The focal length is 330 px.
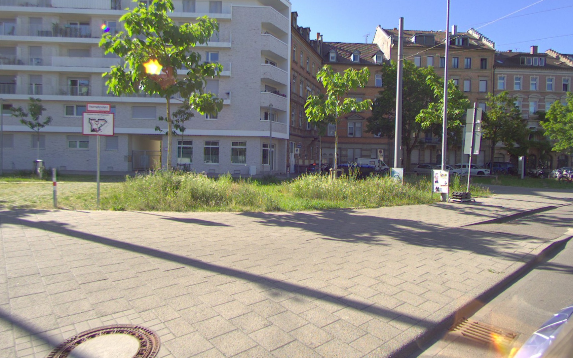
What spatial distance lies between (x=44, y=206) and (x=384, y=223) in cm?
835

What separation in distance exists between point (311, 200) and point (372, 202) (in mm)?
2197

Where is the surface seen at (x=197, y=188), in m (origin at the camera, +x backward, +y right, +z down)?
(-9.79, -2.63, 0.28)

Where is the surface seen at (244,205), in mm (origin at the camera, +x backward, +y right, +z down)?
(-9315, -1160, 698)

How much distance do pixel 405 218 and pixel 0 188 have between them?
14.7 m

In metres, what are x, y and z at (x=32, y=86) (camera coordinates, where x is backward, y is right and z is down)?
(-31.95, -25.08, -8.79)

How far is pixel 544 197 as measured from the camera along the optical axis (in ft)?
54.7

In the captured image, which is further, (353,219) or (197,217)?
(353,219)

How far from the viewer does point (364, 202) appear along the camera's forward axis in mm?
10997

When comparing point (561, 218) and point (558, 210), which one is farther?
point (558, 210)

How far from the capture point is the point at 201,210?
8539 millimetres

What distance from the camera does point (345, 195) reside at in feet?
37.9

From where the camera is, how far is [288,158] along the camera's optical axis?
37677 mm

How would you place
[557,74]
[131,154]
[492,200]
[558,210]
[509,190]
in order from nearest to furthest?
[558,210]
[492,200]
[509,190]
[131,154]
[557,74]

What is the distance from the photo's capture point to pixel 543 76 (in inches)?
2029

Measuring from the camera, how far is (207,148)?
38312 mm

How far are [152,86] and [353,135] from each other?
141ft

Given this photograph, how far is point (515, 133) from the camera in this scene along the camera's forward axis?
3320 centimetres

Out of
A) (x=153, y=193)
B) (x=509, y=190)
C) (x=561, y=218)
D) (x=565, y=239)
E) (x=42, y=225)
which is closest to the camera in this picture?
(x=42, y=225)

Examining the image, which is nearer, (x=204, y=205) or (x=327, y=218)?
(x=327, y=218)

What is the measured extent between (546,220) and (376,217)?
5.73 metres

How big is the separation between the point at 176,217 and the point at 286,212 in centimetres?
284

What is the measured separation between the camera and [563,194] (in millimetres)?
18719
